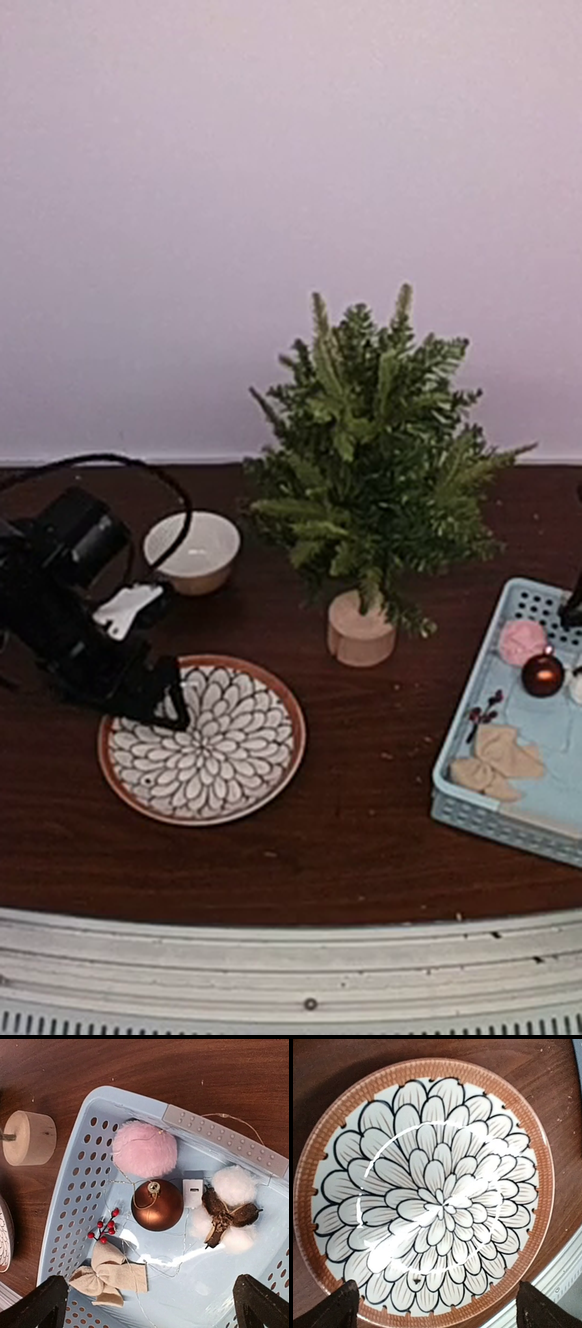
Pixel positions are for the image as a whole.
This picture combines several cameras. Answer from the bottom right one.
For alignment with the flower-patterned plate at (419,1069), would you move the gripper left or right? left
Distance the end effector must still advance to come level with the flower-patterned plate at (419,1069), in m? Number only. 0.064
